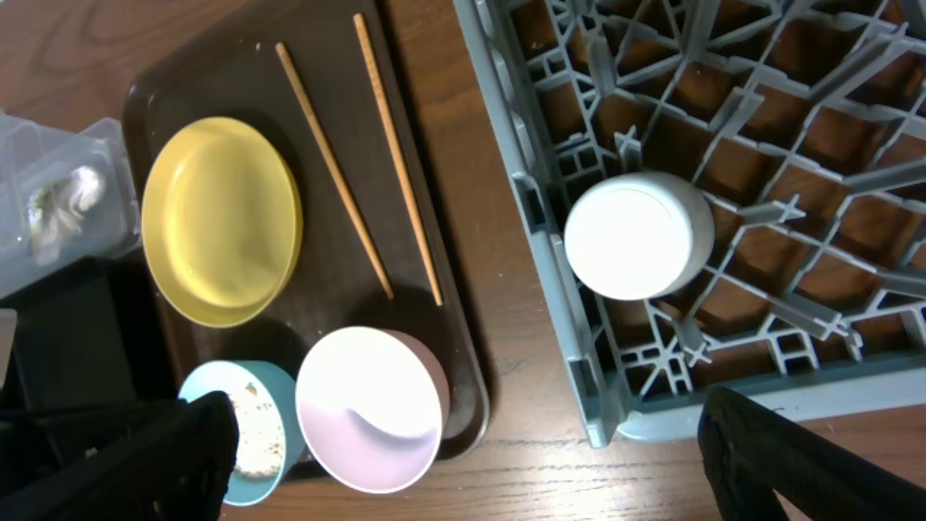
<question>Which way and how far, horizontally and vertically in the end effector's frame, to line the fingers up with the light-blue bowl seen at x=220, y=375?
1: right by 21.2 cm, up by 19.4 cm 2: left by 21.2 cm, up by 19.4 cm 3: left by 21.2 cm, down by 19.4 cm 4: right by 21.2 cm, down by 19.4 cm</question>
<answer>3</answer>
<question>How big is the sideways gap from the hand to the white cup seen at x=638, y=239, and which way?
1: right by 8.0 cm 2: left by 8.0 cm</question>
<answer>1</answer>
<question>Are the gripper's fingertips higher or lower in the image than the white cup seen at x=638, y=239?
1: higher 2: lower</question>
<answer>2</answer>
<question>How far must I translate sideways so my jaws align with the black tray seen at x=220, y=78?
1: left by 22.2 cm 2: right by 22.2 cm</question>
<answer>1</answer>
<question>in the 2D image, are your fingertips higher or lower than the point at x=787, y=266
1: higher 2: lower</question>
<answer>2</answer>
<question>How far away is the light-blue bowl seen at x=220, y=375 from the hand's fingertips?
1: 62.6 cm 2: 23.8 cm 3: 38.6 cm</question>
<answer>3</answer>
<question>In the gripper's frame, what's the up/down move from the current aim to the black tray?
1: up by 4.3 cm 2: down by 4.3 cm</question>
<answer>1</answer>
